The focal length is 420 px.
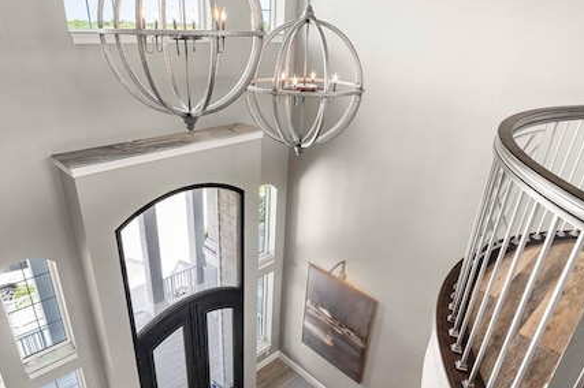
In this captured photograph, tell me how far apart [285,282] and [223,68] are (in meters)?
3.42

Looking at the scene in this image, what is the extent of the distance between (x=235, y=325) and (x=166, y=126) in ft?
9.28

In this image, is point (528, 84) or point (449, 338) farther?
point (528, 84)

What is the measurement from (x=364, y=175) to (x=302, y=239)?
59.7 inches

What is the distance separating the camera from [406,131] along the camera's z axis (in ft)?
15.0

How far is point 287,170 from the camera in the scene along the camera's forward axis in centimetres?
600

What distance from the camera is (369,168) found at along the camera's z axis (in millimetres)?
5007

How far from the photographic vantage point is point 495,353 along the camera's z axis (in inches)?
88.2

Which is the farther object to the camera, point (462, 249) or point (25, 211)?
point (462, 249)

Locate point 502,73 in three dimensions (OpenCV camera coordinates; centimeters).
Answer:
(177, -101, 378)

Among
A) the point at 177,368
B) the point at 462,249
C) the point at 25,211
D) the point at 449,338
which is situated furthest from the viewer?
the point at 177,368

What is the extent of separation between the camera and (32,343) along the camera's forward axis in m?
4.07

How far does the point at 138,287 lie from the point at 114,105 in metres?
2.11

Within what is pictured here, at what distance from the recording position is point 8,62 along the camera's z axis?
3167mm

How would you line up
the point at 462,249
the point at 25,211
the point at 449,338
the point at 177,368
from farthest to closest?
the point at 177,368 → the point at 462,249 → the point at 25,211 → the point at 449,338

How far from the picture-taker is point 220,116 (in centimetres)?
480

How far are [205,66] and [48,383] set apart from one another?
146 inches

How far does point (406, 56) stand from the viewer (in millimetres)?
4382

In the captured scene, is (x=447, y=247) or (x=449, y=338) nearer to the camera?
(x=449, y=338)

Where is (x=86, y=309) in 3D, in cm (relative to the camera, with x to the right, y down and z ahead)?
(-215, 121, 417)

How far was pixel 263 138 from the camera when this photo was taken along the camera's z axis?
17.8 feet

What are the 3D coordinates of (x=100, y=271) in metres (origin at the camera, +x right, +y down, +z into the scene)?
(-1.80, 0.72, 3.76)

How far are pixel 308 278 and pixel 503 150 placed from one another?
451cm
